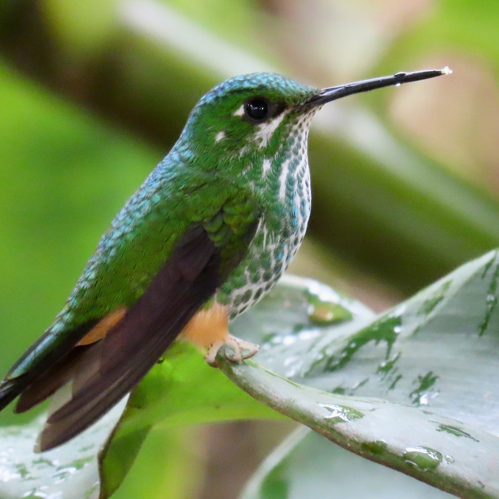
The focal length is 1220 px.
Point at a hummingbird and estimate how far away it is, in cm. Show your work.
Location: (183, 251)
Endpoints: (35, 447), (419, 70)
Size in the image = √((419 - 35)² + (447 - 70)²) = 538 px
Actual size ≈ 6.7 cm
Depth = focal length · actual size / size in the image = 1220 · 6.7 / 538 = 15.2 cm
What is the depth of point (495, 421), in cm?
12.0
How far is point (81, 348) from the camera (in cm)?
15.3
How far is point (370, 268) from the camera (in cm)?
19.9
